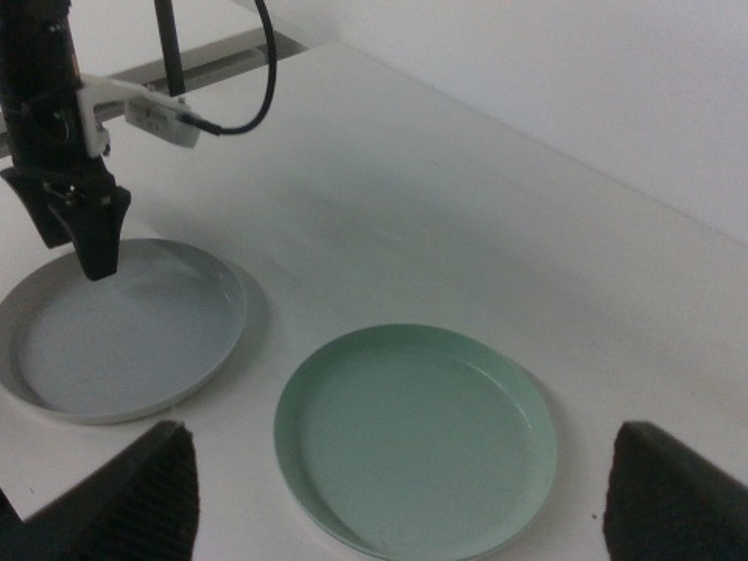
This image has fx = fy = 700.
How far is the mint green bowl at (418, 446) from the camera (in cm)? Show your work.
True size ≈ 18.0 cm
Opposite edges: (274, 438), (555, 445)
Apparent size = √((555 − 274)² + (445 − 438)²) = 281 px
Depth = focal length × true size ÷ apparent size = 700 × 18.0 ÷ 281 = 44.8 cm
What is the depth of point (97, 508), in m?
0.085
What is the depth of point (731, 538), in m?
0.084
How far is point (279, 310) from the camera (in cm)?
55.8
